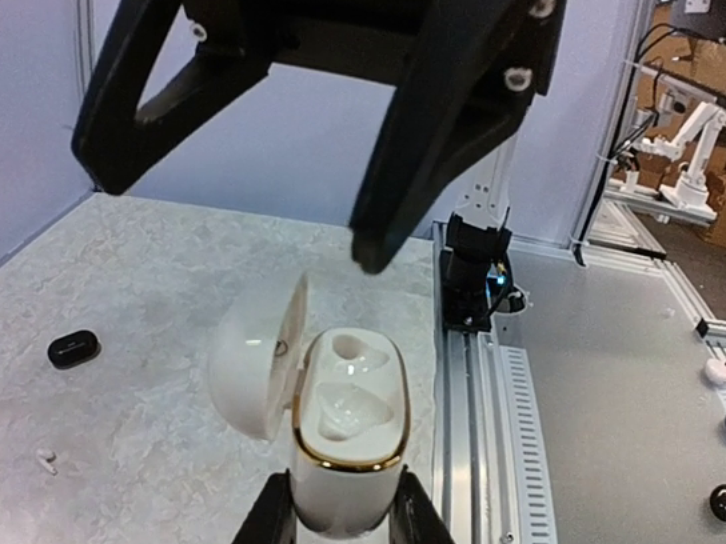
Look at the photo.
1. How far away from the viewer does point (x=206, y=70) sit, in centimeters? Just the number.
10.4
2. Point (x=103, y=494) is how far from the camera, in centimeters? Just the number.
34.4
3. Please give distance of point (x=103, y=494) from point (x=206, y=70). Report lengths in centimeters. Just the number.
40.9
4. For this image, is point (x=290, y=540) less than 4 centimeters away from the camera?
no
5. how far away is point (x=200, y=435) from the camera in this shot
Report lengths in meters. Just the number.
0.423
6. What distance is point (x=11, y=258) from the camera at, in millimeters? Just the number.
622
